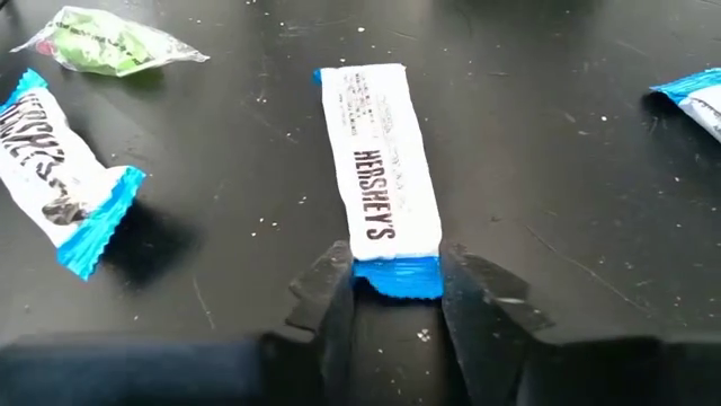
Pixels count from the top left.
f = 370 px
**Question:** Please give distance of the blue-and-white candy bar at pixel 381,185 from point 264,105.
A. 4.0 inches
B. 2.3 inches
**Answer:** B

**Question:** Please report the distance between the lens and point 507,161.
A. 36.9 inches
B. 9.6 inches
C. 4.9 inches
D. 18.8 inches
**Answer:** C

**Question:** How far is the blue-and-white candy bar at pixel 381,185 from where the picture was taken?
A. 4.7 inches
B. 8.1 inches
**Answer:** A

